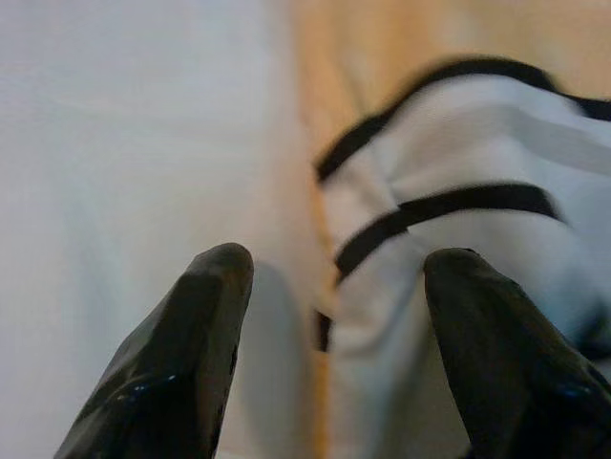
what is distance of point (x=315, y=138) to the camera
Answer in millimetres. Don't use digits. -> One hundred seventeen millimetres
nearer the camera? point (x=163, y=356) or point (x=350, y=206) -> Point (x=163, y=356)
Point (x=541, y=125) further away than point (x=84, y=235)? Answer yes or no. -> No
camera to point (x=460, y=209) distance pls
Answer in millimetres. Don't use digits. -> One hundred millimetres
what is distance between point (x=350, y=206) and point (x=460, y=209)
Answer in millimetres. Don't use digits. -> Twenty-eight millimetres
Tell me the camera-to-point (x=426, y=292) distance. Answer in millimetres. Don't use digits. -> Ninety-eight millimetres
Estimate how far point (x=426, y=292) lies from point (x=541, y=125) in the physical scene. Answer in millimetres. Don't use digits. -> Fifty-two millimetres
